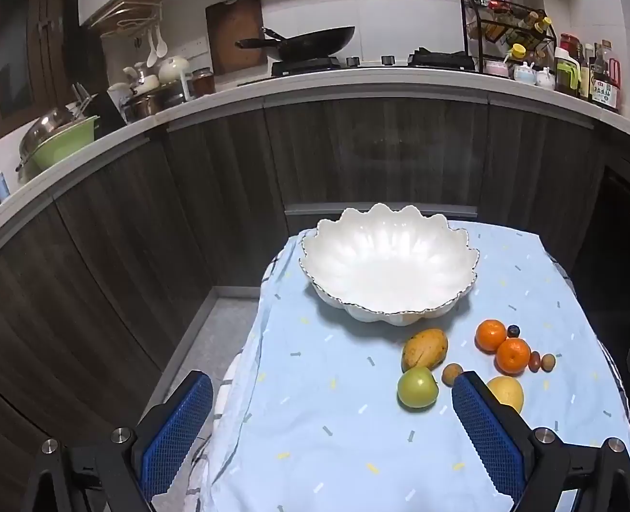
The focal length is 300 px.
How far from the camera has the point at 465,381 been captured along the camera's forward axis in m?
0.09

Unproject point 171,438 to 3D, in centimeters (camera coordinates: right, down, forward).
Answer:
(-4.4, 5.3, 6.8)

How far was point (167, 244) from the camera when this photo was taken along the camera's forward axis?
914 mm

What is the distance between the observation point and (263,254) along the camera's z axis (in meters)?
1.04

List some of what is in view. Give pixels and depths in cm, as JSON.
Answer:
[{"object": "white bowl", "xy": [389, 261], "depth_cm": 52.4}]

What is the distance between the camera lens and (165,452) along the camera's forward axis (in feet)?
0.21

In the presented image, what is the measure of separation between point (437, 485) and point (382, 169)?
734mm

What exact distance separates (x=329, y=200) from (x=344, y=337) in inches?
21.30

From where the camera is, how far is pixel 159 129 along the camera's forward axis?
811 millimetres

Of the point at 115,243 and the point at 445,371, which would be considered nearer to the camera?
the point at 445,371

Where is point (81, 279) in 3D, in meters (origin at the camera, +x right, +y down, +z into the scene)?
(-0.584, 0.036, 0.568)

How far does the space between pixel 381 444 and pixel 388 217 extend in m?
0.41

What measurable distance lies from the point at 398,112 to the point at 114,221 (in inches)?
31.60

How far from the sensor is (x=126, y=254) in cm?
73.0

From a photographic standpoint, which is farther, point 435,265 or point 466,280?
point 435,265

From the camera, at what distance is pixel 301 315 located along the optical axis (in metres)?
0.44

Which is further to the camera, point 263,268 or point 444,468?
point 263,268

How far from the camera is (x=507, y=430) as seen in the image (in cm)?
6.0
